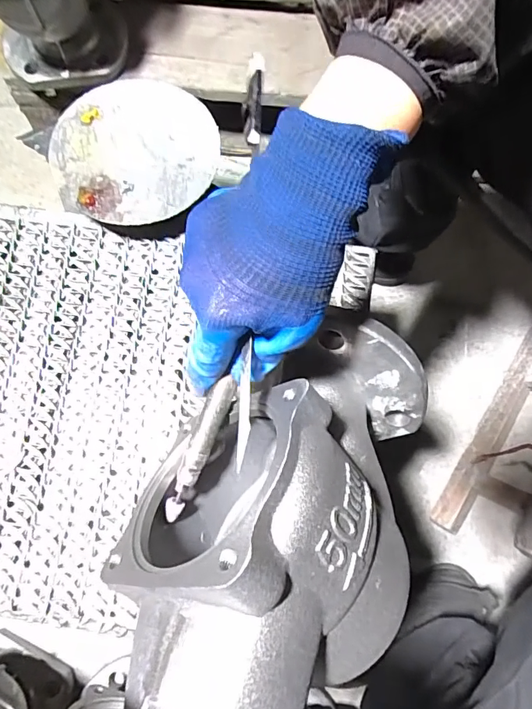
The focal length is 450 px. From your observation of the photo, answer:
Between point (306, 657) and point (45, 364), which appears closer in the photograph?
point (306, 657)

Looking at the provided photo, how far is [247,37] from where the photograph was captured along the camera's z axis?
0.62 m

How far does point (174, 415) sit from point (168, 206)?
0.20 metres

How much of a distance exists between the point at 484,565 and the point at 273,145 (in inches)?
23.91

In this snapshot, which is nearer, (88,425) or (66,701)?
(88,425)

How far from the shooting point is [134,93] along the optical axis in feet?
1.53

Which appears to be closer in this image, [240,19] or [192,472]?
[192,472]

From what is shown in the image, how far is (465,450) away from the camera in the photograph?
0.63 m

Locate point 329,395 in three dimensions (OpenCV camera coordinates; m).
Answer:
(0.044, 0.029, 0.317)

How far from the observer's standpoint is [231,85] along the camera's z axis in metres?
0.61

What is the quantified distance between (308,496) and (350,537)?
0.114ft

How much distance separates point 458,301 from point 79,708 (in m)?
0.69

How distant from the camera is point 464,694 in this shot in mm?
357

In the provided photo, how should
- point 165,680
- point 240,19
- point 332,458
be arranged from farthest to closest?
1. point 240,19
2. point 332,458
3. point 165,680

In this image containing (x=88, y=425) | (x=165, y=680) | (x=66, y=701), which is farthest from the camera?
(x=66, y=701)

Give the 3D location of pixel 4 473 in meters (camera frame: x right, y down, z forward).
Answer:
(-0.244, 0.111, 0.423)

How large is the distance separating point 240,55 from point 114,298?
396mm

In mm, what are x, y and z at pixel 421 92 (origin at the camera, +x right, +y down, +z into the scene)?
(69, -117, 202)

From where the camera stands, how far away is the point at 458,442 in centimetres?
63.6

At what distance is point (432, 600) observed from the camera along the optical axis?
0.49 meters

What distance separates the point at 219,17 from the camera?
62.3cm

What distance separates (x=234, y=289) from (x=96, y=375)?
0.883ft

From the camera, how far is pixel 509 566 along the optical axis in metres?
0.59
